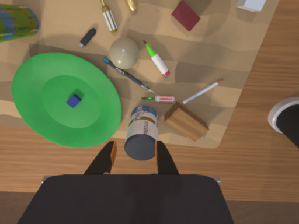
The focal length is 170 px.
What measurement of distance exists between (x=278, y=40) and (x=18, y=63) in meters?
0.54

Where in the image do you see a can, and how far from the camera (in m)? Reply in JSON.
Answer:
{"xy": [142, 134], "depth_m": 0.315}

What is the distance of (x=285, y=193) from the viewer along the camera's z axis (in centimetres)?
56.8

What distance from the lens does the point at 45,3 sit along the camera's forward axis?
1.047 ft

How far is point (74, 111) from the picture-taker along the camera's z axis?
0.43m

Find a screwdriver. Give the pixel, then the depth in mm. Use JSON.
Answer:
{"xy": [163, 98], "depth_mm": 391}

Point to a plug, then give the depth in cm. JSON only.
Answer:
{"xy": [87, 37], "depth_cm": 33.9}

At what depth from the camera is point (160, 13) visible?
32.3 centimetres

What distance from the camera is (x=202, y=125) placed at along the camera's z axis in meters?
0.40

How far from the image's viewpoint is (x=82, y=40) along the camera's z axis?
0.34 meters

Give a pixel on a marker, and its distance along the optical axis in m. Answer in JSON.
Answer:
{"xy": [158, 61], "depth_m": 0.350}

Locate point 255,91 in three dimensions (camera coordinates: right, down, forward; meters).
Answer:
(0.241, -0.047, 0.396)

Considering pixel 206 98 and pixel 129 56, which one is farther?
pixel 206 98

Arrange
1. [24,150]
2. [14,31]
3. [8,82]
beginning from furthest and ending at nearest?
[24,150] → [8,82] → [14,31]

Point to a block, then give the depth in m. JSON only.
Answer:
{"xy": [185, 16], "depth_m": 0.306}

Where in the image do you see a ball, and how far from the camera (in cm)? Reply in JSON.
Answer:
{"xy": [124, 53], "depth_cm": 30.5}

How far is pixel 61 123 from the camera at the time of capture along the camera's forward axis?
0.44 m

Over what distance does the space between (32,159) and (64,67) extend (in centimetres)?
32.3

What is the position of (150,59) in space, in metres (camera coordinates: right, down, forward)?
(0.002, -0.109, 0.365)

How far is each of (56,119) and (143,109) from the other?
22.6 centimetres

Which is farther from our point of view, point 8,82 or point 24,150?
point 24,150

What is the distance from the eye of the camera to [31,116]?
42.2 centimetres

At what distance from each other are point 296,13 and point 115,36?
13.34 inches
